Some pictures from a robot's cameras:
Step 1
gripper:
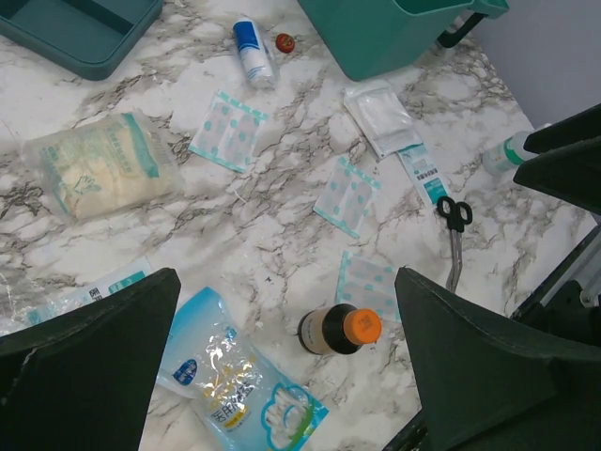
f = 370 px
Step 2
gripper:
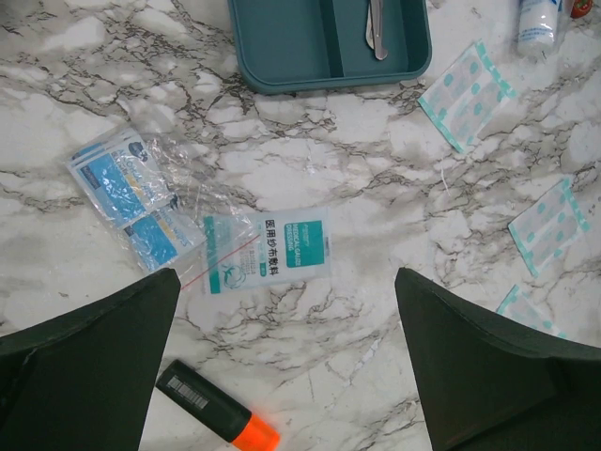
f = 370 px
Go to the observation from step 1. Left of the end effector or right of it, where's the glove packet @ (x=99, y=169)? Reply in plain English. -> My answer: left.
